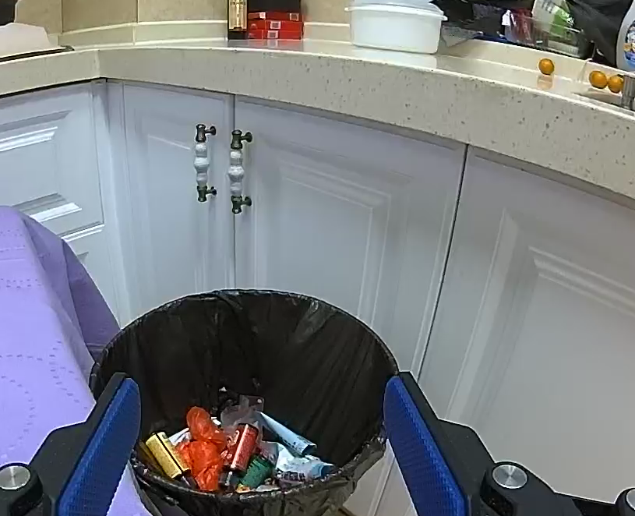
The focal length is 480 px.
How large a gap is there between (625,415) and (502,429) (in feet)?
0.498

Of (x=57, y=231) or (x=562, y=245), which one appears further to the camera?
(x=57, y=231)

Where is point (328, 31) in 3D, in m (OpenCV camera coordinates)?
(0.038, -0.571, 1.125)

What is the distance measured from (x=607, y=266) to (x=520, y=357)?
13.7cm

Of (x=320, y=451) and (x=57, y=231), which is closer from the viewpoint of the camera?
(x=320, y=451)

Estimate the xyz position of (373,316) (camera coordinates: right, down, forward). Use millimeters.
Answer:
(70, 71, 588)

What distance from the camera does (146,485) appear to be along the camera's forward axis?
0.296 m

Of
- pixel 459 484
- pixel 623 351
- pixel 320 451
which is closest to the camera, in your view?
pixel 459 484

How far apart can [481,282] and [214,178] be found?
1.388 ft

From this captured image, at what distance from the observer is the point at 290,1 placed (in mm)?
1090

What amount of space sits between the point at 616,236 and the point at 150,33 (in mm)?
985

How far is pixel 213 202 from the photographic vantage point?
0.735 meters

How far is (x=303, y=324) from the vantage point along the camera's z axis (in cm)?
51.0

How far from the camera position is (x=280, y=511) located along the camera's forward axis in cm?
30.6

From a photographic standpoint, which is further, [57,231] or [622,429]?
[57,231]

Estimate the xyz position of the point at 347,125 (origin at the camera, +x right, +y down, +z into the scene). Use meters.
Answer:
(0.035, -0.147, 0.524)

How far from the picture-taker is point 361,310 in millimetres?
601

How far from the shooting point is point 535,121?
0.355 m

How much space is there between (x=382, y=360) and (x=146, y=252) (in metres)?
0.666

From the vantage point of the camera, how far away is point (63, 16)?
1172mm

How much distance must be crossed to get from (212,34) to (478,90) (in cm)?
88.9

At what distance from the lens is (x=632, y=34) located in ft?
2.282

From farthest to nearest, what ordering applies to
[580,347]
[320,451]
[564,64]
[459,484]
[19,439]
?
1. [564,64]
2. [320,451]
3. [580,347]
4. [19,439]
5. [459,484]
